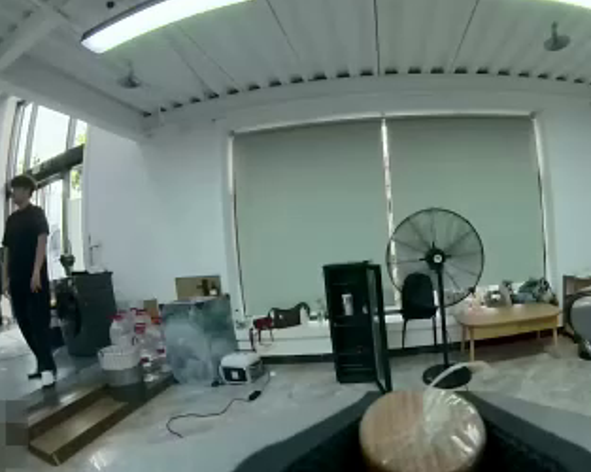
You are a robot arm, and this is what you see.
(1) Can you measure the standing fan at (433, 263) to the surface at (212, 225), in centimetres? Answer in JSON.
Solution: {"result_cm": 230.5}
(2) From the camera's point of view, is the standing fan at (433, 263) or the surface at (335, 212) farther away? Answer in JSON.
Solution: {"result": "surface at (335, 212)"}
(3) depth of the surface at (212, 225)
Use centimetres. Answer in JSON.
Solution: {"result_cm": 322.0}
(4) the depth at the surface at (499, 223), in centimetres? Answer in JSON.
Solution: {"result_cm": 239.9}
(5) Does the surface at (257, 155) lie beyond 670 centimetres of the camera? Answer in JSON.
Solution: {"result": false}
